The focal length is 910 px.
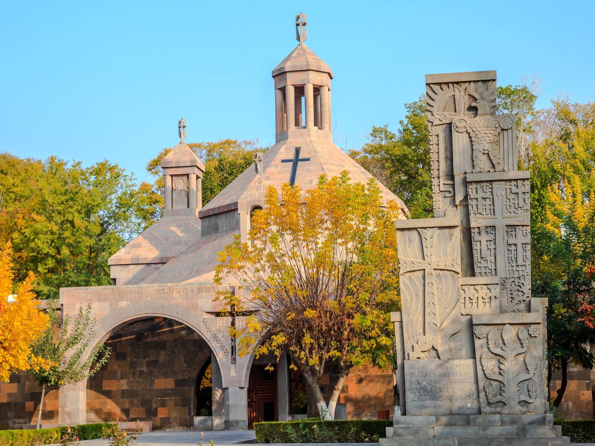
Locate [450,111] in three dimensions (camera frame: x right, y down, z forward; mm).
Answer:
(2703, -1979, 16288)

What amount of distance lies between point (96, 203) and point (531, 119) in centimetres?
2043

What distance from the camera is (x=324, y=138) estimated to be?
37.5 m

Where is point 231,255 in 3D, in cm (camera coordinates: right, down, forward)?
(-154, 76, 2133)

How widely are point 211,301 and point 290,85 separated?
46.7 feet

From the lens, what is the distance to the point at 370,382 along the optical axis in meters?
27.4

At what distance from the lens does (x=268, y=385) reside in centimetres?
2951

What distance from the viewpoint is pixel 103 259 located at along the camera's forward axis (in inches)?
1626

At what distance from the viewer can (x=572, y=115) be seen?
41.5m

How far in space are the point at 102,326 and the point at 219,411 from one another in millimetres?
4195

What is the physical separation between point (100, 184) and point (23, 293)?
19.4 m

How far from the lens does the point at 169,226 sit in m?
38.1

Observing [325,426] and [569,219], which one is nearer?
[325,426]

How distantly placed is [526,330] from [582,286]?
714cm

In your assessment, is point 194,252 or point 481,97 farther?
point 194,252

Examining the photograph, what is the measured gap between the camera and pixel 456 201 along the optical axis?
15917mm

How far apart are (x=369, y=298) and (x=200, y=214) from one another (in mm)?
14088

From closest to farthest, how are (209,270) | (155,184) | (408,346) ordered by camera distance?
1. (408,346)
2. (209,270)
3. (155,184)

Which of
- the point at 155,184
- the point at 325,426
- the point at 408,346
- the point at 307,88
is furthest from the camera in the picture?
the point at 155,184

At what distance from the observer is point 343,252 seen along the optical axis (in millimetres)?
21431

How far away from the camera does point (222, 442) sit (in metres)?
19.7

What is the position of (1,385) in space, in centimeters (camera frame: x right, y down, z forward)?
(-926, 510, 2810)

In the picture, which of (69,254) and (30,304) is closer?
(30,304)
